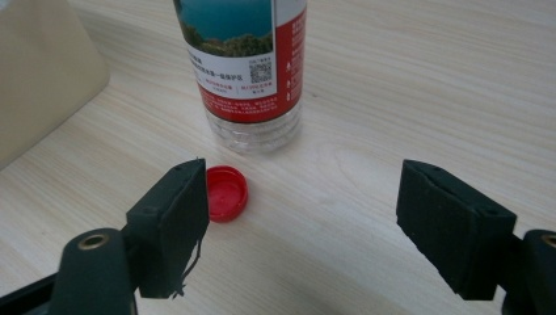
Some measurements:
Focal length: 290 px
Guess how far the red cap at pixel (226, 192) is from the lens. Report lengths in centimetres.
It's about 17.2 cm away.
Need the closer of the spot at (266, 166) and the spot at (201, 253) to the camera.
The nearer one is the spot at (201, 253).
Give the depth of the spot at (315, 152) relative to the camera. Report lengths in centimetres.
Somewhere near 18.8 cm.
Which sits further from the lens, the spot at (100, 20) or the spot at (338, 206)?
The spot at (100, 20) is further.
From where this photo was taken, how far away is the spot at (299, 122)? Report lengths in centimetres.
That's 19.4 cm.
